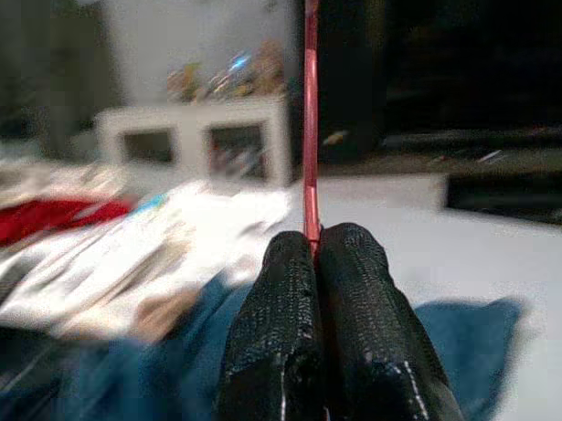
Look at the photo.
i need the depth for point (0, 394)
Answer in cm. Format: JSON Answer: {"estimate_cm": 29.1}
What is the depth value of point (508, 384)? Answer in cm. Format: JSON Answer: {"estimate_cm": 30.1}
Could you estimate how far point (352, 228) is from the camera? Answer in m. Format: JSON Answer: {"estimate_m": 0.090}
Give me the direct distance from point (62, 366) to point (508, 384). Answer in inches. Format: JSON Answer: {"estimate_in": 14.7}
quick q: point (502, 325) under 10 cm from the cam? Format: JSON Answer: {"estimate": false}
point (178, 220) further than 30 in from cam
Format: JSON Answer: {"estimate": false}
